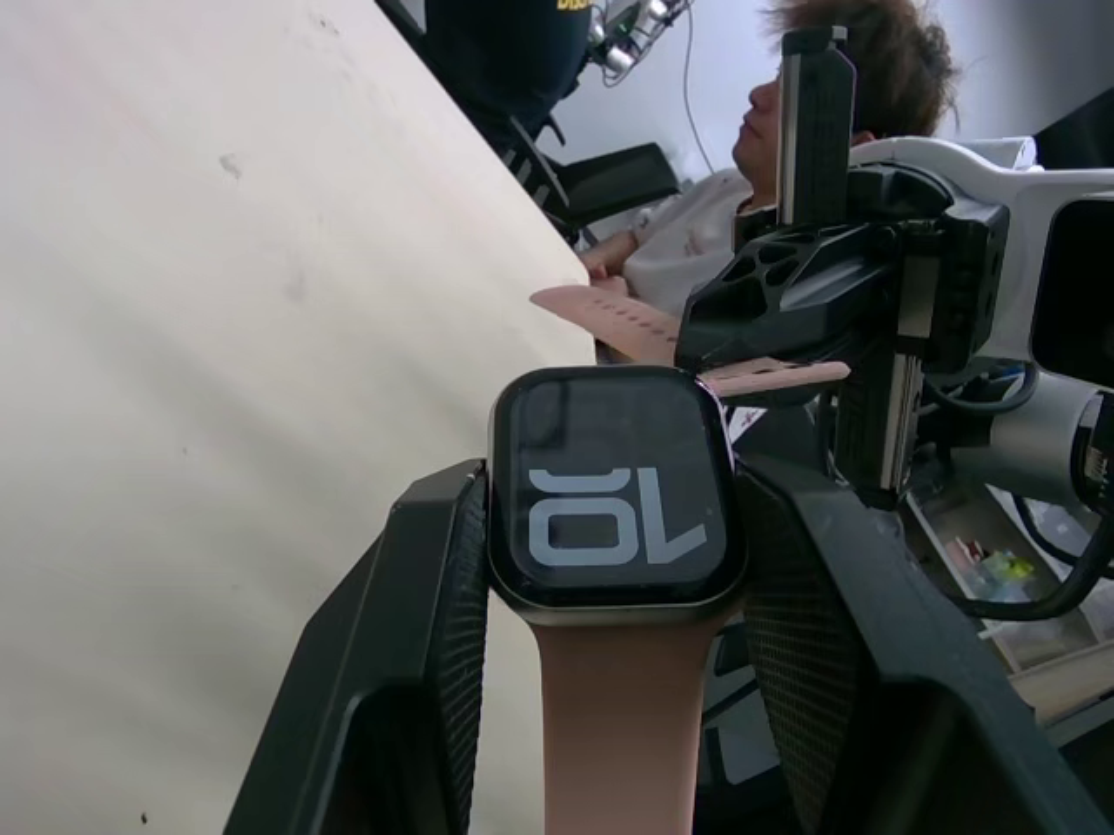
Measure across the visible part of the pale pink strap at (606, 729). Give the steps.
Real size ≈ 2.2 cm
Edge pixels: (543, 734), (699, 724)
Apparent size = √((699 - 543)² + (734 - 724)²) = 156 px
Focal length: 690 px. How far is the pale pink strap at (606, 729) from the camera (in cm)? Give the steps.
Distance = focal length · real size / apparent size = 690 · 2.2 / 156 = 9.7 cm
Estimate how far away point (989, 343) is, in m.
0.17
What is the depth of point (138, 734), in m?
0.13
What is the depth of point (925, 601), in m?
0.06
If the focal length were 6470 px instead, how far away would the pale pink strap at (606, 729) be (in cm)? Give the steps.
Distance = focal length · real size / apparent size = 6470 · 2.2 / 156 = 91.2 cm
